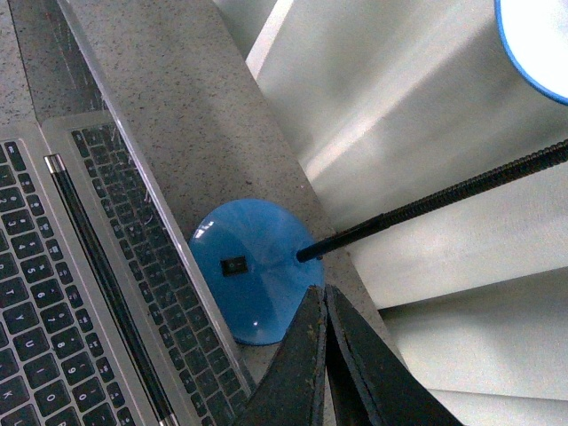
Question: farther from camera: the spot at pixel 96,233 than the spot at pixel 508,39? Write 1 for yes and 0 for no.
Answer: 1

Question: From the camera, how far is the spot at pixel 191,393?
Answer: I'd estimate 27.3 cm.

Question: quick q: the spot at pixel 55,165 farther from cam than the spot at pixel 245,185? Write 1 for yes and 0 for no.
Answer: 0

